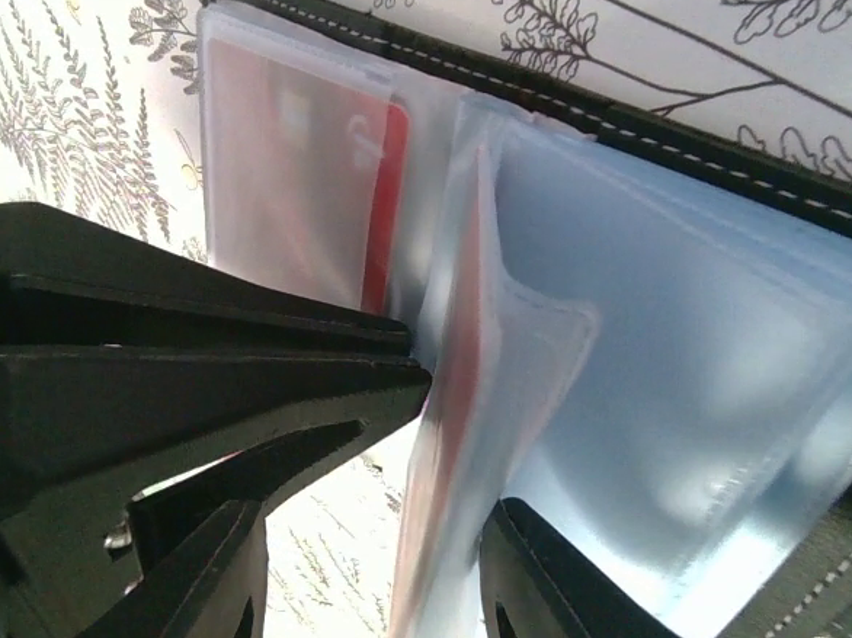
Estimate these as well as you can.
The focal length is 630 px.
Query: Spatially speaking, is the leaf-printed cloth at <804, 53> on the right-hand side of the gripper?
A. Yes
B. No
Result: A. Yes
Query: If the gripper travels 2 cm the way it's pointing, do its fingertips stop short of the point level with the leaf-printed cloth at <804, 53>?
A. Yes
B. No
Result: B. No
